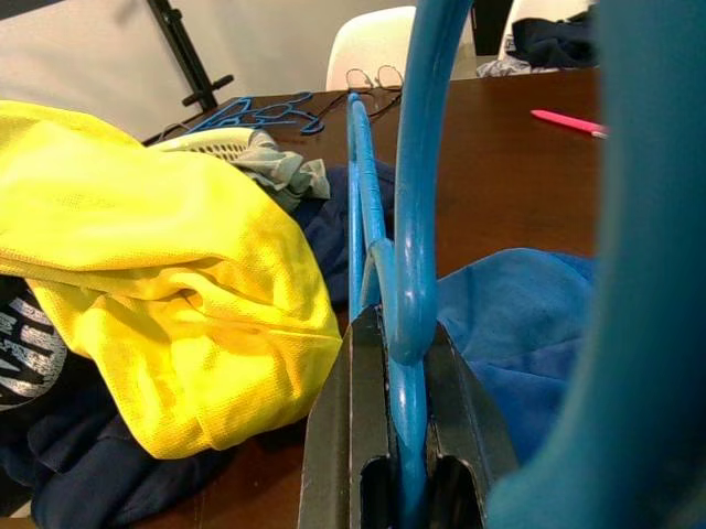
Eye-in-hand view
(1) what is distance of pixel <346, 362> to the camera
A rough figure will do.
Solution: about 8 centimetres
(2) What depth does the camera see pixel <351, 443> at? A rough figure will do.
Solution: about 7 centimetres
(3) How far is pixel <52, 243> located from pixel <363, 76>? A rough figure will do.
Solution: about 66 centimetres
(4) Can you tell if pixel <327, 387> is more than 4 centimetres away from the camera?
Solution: yes
